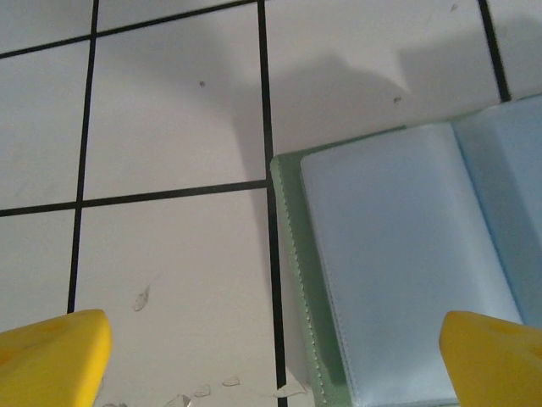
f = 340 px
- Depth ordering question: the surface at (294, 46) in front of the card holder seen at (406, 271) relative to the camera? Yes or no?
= no
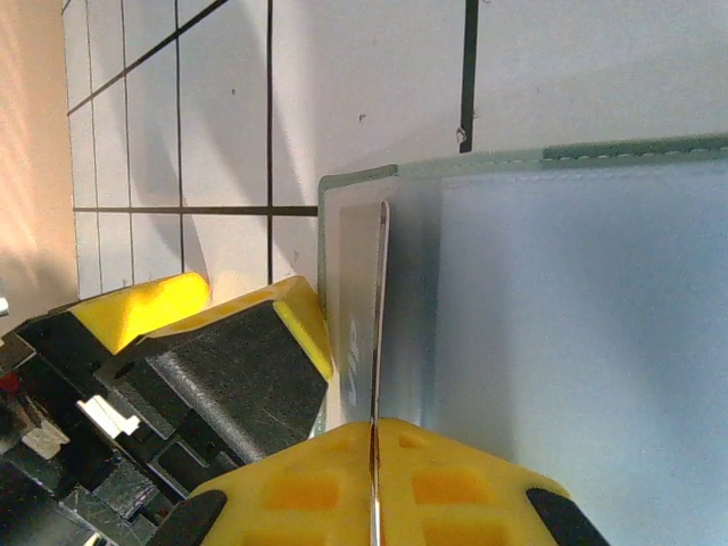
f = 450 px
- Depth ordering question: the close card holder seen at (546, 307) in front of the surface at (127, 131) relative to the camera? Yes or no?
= yes
